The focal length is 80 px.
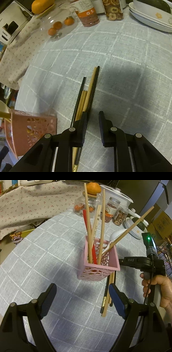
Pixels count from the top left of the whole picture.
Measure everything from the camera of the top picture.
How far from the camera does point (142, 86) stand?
0.107 m

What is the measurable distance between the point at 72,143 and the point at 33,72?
281mm

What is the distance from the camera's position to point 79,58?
0.172 metres

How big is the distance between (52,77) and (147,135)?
9.02 inches

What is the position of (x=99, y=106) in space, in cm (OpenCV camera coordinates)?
(2.2, 3.3, 12.6)

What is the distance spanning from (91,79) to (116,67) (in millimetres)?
50

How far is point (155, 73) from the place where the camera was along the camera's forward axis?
0.333 ft

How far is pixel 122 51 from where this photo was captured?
0.452 ft

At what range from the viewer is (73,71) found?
0.551ft

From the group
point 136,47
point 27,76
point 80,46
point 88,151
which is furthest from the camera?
point 27,76

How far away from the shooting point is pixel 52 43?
0.841 ft

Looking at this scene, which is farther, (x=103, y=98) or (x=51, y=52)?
(x=51, y=52)

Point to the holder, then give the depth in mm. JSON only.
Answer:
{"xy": [30, 129], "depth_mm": 91}

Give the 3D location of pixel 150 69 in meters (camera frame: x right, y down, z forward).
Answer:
(0.111, -0.032, 0.107)

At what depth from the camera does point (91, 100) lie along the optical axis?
0.133m

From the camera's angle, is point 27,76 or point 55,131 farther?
point 27,76

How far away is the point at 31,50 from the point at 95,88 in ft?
1.762

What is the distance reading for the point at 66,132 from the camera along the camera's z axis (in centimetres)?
7.2
